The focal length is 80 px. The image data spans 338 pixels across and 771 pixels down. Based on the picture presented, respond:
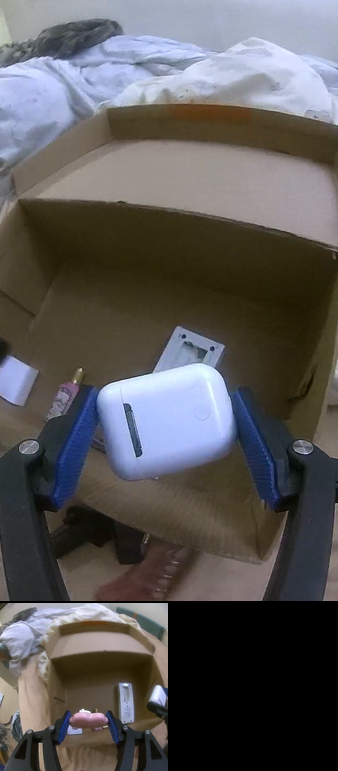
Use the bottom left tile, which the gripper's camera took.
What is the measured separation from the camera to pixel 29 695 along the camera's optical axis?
0.261 m

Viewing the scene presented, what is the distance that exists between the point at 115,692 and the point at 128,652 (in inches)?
4.92

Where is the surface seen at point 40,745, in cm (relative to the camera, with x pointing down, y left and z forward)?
(18.3, 14.4, 17.3)

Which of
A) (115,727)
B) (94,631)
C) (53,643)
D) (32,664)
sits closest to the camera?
(115,727)

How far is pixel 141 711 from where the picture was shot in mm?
203

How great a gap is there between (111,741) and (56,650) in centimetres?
23.9

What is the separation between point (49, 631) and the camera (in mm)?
272

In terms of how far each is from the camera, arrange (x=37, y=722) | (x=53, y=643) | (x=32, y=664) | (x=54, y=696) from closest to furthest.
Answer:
1. (x=54, y=696)
2. (x=53, y=643)
3. (x=37, y=722)
4. (x=32, y=664)

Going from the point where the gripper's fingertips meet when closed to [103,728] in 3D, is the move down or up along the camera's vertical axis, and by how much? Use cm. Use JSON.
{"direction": "down", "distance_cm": 7.6}

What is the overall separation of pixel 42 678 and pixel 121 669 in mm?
280

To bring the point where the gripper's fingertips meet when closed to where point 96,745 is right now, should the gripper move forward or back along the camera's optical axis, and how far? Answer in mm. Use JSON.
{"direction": "back", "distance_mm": 21}

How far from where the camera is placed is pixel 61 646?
0.193 m

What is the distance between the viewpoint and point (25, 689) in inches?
10.89

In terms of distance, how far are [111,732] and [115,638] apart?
254mm

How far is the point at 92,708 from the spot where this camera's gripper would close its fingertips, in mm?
98

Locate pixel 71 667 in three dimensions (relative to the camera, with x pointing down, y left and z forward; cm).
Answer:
(-5.1, 3.3, 20.5)

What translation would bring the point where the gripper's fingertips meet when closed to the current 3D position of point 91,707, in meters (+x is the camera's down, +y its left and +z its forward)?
(0.017, -0.014, 0.096)

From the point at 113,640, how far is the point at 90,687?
161mm

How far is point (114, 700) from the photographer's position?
225 millimetres

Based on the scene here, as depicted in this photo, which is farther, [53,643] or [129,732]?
[53,643]

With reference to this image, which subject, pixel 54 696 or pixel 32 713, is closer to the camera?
pixel 54 696

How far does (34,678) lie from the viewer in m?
0.300

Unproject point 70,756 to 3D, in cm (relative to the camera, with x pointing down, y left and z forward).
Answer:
(19.6, 4.3, 15.9)

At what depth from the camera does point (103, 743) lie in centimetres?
11.2

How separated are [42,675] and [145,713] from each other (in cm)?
39.1

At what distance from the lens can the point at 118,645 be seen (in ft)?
0.573

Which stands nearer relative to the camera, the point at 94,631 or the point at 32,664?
the point at 94,631
